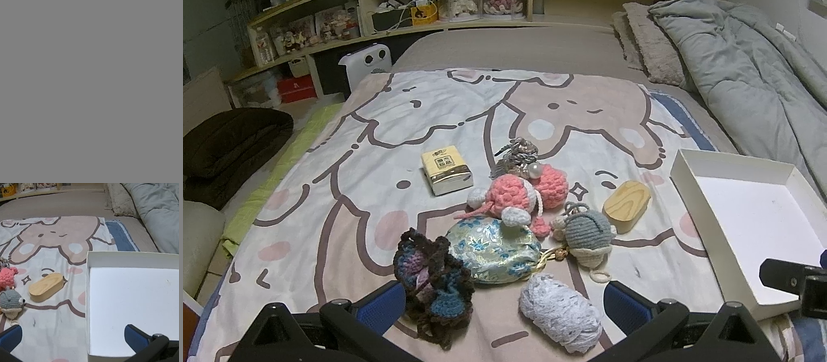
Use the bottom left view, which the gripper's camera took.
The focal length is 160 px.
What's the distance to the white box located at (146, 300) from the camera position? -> About 33.9 cm.
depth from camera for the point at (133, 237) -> Estimated at 62.0 cm.
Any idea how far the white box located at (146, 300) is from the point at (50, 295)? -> I'd say 21.9 cm.
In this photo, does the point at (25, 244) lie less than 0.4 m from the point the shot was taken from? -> Nope.
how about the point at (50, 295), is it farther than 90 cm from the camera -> Nope.
